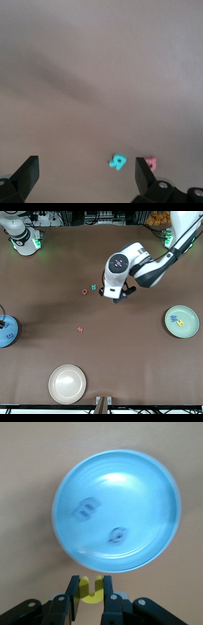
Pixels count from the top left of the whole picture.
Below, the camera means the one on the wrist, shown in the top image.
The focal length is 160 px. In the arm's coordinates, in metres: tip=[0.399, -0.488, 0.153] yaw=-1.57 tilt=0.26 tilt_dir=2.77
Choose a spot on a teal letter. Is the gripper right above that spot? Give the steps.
Teal letter: at (118, 161)
Where the gripper would land: (100, 108)
Offset right in the picture ≈ 0.037 m
Offset up in the picture ≈ -0.117 m
Picture right, in the arm's axes = (cos(yaw), sin(yaw)) = (cos(-1.57), sin(-1.57)) = (0.001, -1.000)
Picture up, in the arm's axes = (-sin(yaw), cos(yaw)) = (1.000, 0.001)
Move = offset right * picture right + offset up * picture up = 0.037 * (0.001, -1.000) + (-0.117) * (1.000, 0.001) = (-0.117, -0.037) m
New position = tip + move = (0.399, -0.488) + (-0.117, -0.037) = (0.282, -0.525) m
Distance to move = sqrt((-0.117)^2 + (-0.037)^2) = 0.123 m
Lined up (within 0.02 m)? 0.123 >= 0.02, so no
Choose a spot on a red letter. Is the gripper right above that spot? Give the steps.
Red letter: at (151, 162)
Where the gripper would land: (100, 108)
Offset right in the picture ≈ 0.104 m
Offset up in the picture ≈ -0.113 m
Picture right, in the arm's axes = (cos(yaw), sin(yaw)) = (cos(-1.57), sin(-1.57)) = (0.001, -1.000)
Picture up, in the arm's axes = (-sin(yaw), cos(yaw)) = (1.000, 0.001)
Move = offset right * picture right + offset up * picture up = 0.104 * (0.001, -1.000) + (-0.113) * (1.000, 0.001) = (-0.113, -0.104) m
New position = tip + move = (0.399, -0.488) + (-0.113, -0.104) = (0.286, -0.592) m
Distance to move = sqrt((-0.113)^2 + (-0.104)^2) = 0.154 m
Lined up (within 0.02 m)? 0.154 >= 0.02, so no
